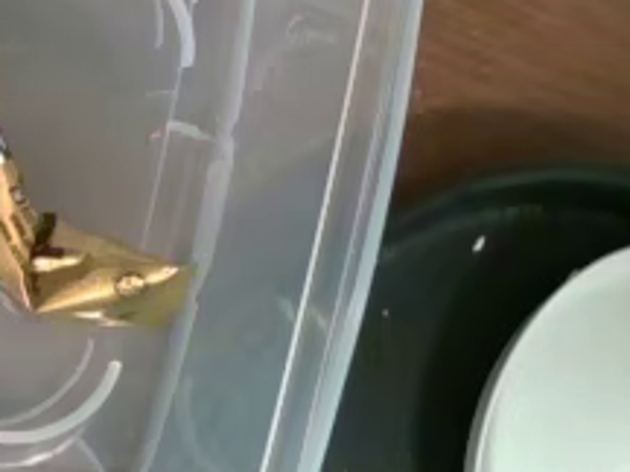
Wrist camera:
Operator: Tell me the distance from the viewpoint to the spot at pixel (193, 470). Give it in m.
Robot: About 0.258 metres from the camera.
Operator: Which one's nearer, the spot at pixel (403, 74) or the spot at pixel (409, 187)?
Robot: The spot at pixel (403, 74) is closer.
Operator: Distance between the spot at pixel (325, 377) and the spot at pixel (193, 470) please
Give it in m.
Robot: Straight line: 0.070 metres.
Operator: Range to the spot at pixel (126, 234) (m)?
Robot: Looks like 0.296 metres.
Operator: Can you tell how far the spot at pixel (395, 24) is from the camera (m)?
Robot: Close to 0.222 metres.
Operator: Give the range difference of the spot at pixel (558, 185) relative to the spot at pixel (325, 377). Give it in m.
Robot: It's 0.140 metres deeper.
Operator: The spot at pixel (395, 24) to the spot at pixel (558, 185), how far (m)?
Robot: It's about 0.146 metres.
